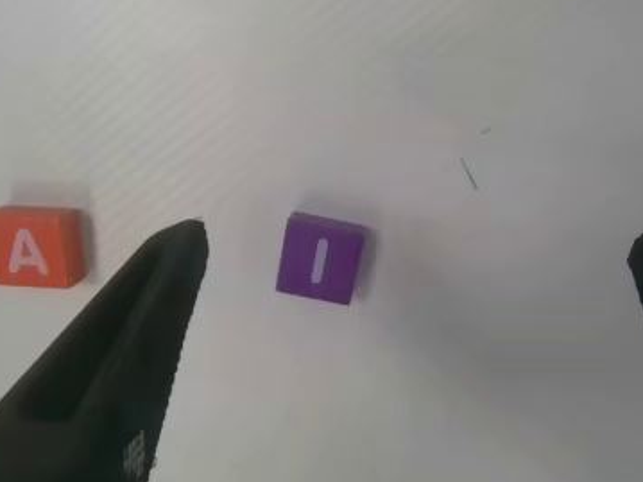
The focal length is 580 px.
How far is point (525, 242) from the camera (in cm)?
23.0
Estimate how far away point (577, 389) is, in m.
0.249
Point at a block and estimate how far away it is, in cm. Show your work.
Pixel: (31, 232)
Endpoints: (34, 206), (34, 285)
Size in the image = 285 - 206 = 79 px
Physical size ≈ 3.0 cm
Depth = focal length · physical size / size in the image = 580 · 3.0 / 79 = 22.0 cm
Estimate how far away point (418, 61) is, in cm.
20.9
